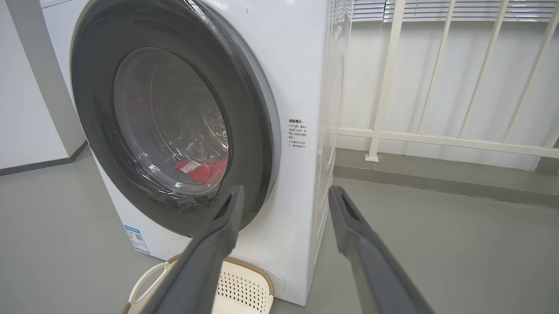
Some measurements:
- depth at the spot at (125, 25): 33 centimeters.
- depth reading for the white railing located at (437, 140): 101 centimeters.
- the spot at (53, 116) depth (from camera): 126 centimeters.
